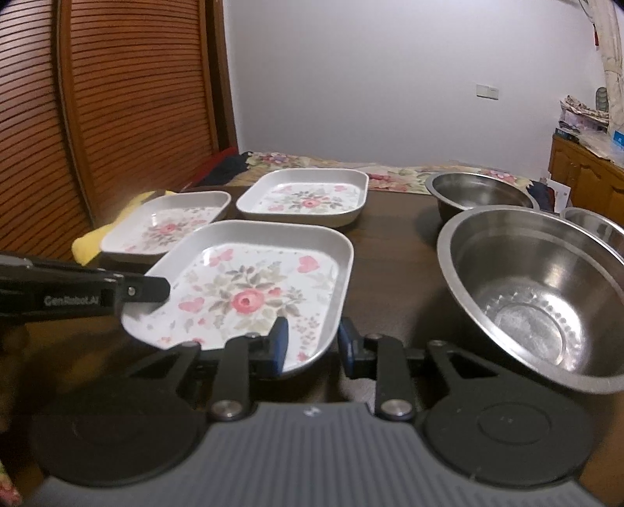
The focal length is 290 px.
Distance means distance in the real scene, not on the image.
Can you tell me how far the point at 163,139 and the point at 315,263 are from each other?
39.95 inches

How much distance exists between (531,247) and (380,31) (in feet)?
6.69

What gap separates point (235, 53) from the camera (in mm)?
1832

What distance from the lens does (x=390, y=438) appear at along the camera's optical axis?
4.8 cm

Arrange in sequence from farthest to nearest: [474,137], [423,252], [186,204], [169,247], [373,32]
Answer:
[474,137] > [373,32] > [186,204] > [169,247] > [423,252]

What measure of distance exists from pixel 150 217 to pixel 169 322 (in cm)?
25.4

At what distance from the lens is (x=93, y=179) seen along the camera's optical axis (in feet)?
2.13

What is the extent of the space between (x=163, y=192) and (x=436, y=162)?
1.91 metres

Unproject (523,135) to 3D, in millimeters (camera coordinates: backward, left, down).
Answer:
(-1571, -1534, -887)

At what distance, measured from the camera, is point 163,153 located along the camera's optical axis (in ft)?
3.05

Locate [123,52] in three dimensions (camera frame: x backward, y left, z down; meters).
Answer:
(-0.602, 0.617, -0.660)

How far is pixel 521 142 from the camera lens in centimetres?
160.7

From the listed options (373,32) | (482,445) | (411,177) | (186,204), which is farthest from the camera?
(373,32)

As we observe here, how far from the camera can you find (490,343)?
0.11 meters

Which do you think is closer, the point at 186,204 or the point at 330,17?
the point at 186,204

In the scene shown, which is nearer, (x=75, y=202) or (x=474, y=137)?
(x=75, y=202)

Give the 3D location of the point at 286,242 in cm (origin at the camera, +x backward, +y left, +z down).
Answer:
(-21.3, 2.0, -1.0)

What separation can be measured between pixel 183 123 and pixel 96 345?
42.52 inches

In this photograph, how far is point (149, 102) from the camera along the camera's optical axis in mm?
792

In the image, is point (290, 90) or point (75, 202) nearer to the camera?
point (75, 202)

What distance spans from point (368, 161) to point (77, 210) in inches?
75.32

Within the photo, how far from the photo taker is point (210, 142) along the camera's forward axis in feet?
3.94

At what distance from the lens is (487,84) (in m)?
1.48
